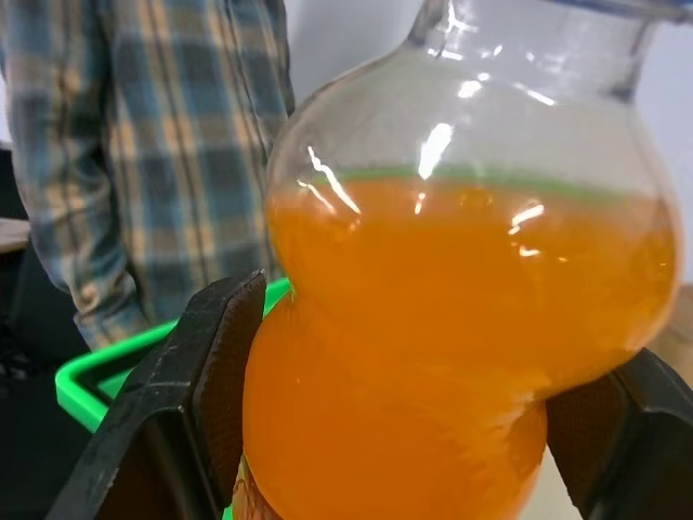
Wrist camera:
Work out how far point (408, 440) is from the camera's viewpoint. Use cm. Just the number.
6.8

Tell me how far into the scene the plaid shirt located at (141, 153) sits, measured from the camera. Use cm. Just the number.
54.3

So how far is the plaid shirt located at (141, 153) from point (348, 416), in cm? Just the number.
56.8

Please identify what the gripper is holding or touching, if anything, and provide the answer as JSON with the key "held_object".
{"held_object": "clear bottle containing orange liquid"}

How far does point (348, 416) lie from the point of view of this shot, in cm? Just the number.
6.8

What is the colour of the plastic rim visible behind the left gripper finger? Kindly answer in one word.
Green

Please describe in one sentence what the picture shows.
A gripper with dark fingers holds a clear, curved bottle partly filled with orange liquid, while a person in a plaid shirt stands in the background near a green-rimmed container.

